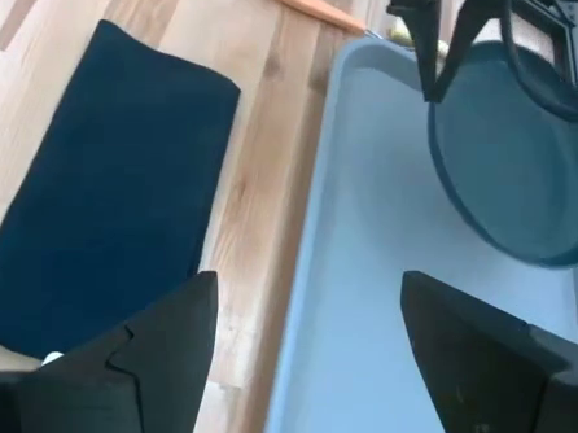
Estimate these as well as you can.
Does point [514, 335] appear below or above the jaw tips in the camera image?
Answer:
In the camera image, point [514, 335] is below the jaw tips.
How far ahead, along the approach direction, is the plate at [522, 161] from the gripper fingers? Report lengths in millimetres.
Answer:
That'd be 245 millimetres.
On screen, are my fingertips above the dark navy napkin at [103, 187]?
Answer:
No.
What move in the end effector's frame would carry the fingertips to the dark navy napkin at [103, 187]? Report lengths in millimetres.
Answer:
The gripper should go 123 millimetres to the left, 26 millimetres down and 172 millimetres forward.
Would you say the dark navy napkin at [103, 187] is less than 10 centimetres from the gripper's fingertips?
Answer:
no
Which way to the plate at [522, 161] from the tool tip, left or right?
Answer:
Should be right.
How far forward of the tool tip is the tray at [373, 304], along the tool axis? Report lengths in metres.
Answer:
0.199 metres more.
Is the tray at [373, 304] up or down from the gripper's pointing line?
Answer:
For pointing at the tray at [373, 304], the required vertical shift in the gripper's frame is down.
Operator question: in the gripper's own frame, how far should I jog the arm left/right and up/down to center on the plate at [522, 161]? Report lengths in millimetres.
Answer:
To line the gripper up with the plate at [522, 161] in its own frame, it should move 198 millimetres to the right and 25 millimetres down.
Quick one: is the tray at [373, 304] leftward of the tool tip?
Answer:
no
